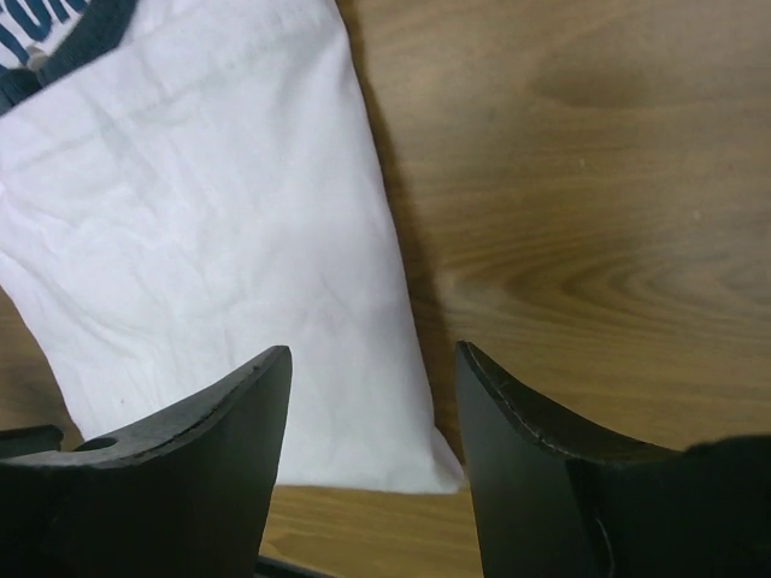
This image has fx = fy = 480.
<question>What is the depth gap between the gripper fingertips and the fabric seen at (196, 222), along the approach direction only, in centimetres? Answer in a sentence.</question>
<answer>In the pointing direction, the distance still to close between the jaws and the fabric seen at (196, 222) is 8.3 centimetres.</answer>
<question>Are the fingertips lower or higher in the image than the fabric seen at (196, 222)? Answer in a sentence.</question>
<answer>In the image, the fingertips appear lower than the fabric seen at (196, 222).</answer>
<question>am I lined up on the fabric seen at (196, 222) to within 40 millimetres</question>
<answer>no</answer>
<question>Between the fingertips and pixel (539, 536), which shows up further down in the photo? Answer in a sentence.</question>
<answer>Pixel (539, 536) is further down in the photo.</answer>
